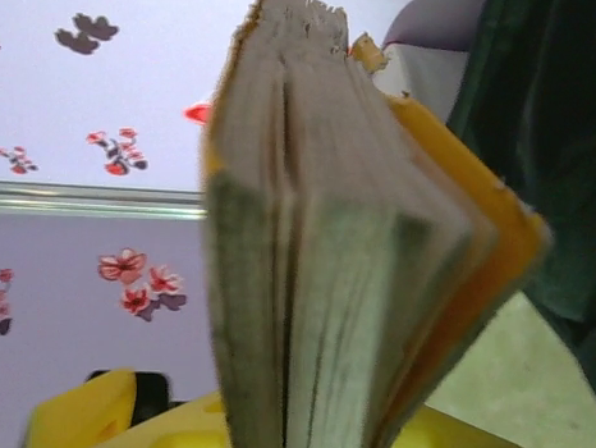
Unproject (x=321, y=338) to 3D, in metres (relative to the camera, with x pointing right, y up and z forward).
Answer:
(0.002, -0.012, 0.052)

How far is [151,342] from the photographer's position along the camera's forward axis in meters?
0.710

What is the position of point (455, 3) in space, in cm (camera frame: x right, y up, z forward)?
(15.2, 21.3, 47.4)

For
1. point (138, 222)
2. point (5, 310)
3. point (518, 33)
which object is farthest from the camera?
point (138, 222)

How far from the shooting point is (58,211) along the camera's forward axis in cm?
75.4

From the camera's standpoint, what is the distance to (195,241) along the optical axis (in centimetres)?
78.8

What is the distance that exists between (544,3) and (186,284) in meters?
0.607

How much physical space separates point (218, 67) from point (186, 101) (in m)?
0.073

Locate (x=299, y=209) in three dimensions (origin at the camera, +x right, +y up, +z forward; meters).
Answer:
(0.000, 0.001, 0.049)

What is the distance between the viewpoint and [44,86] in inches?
22.04

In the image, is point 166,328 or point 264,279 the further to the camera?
point 166,328

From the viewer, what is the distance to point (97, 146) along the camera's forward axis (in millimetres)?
669

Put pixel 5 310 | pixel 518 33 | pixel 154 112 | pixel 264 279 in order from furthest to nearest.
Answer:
pixel 5 310
pixel 154 112
pixel 518 33
pixel 264 279

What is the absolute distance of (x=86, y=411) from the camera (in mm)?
142

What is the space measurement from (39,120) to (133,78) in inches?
6.14

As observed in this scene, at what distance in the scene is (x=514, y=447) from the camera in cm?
6.6

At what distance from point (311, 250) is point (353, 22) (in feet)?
1.623

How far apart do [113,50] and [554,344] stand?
0.499 metres

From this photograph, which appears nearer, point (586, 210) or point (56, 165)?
point (586, 210)

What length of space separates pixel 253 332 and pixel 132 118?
62.1 centimetres

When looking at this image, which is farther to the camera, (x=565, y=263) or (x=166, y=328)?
(x=166, y=328)

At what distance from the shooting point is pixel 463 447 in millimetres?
66

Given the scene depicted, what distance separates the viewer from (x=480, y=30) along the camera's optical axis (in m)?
0.329
